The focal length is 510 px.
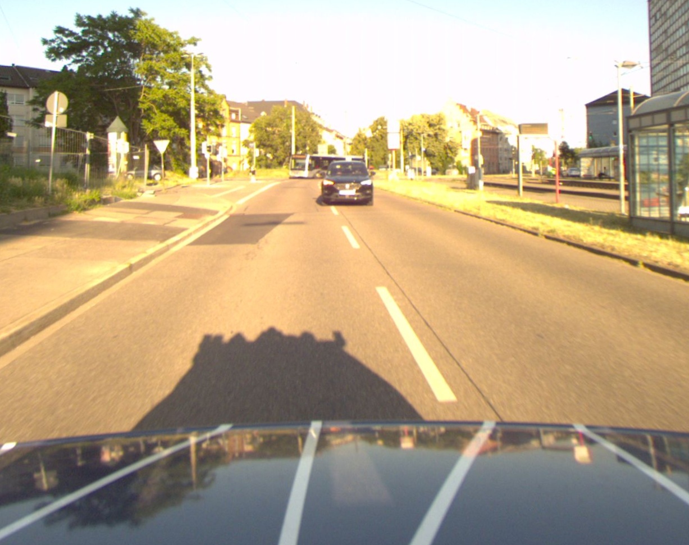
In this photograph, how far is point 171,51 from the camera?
168 feet

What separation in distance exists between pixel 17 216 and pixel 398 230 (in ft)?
27.8

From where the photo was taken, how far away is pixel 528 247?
9.70 meters

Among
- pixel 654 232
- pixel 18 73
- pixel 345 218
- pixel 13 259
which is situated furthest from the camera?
pixel 18 73

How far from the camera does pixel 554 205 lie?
1873 cm

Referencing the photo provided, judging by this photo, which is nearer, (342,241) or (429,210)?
(342,241)

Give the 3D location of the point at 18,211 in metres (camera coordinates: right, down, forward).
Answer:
(-7.28, -1.34, 10.91)

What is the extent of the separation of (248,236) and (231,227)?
1.80m

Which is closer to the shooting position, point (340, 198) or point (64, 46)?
point (340, 198)

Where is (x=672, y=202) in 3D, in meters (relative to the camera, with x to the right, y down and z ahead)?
(6.38, -1.43, 10.32)

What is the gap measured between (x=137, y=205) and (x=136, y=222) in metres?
3.75

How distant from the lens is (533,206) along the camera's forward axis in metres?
18.1

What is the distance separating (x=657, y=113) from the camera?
35.5ft

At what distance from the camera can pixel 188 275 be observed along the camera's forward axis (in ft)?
25.8

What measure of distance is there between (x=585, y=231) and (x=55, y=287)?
10456 millimetres

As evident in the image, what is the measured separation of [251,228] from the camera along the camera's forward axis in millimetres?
13270

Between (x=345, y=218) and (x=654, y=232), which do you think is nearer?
(x=654, y=232)

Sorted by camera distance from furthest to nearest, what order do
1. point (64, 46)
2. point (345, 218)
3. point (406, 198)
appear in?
1. point (64, 46)
2. point (406, 198)
3. point (345, 218)

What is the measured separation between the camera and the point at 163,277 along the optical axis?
25.3ft

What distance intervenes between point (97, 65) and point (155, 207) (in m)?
43.2

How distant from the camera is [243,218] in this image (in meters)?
15.4

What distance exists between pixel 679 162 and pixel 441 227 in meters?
5.35

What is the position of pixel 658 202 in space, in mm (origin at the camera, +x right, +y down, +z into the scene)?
(6563, -1537, 11068)
